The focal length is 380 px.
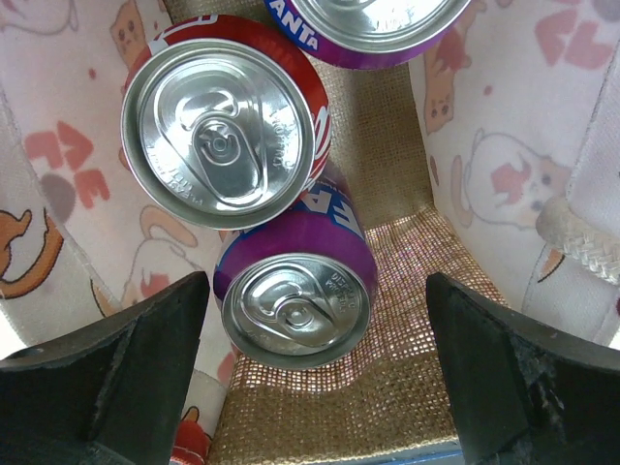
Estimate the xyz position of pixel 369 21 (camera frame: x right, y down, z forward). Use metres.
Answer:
(0.014, -0.054, 0.096)

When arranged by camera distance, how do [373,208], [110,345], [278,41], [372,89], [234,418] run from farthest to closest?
1. [373,208]
2. [372,89]
3. [234,418]
4. [278,41]
5. [110,345]

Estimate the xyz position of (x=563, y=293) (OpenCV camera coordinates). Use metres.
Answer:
(0.080, 0.019, 0.121)

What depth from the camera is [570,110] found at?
0.370 feet

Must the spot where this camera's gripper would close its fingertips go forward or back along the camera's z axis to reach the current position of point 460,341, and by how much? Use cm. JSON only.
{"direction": "back", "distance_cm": 3.7}

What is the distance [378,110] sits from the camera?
8.38 inches

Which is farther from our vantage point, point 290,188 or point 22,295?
point 290,188

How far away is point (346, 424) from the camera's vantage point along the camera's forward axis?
0.12 m

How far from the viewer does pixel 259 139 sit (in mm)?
108

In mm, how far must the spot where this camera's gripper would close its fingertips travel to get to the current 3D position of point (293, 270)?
23

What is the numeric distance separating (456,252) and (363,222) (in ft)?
0.24

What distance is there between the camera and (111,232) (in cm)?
12.1

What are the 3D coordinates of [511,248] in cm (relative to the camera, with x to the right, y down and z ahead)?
(7.5, 0.6, 14.4)

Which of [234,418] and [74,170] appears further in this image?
[234,418]

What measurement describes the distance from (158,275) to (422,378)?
99mm

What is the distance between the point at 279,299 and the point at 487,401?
7.1 centimetres

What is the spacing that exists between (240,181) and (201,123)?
2.0cm

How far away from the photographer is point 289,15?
95 millimetres

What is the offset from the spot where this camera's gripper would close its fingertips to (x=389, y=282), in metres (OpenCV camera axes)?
(0.036, 0.005, 0.036)

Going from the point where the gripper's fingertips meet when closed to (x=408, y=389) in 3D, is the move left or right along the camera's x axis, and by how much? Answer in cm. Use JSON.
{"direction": "right", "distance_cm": 3.0}

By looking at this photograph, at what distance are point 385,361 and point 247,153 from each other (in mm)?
90

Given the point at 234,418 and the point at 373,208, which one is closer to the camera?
the point at 234,418

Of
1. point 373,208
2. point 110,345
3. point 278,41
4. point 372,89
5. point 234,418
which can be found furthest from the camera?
point 373,208

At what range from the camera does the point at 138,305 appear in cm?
10.7

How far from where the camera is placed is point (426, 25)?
97mm

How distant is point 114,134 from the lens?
0.437ft

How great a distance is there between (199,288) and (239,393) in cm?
4.4
